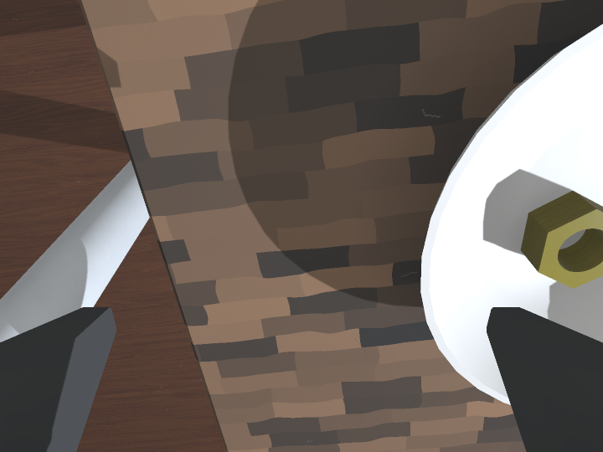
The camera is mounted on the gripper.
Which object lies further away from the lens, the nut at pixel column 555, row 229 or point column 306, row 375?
point column 306, row 375

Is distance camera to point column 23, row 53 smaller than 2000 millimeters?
yep

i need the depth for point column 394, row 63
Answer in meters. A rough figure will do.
0.16 meters

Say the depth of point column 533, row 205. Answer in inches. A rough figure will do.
7 inches

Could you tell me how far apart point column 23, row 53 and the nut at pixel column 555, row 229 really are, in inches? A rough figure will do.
45 inches

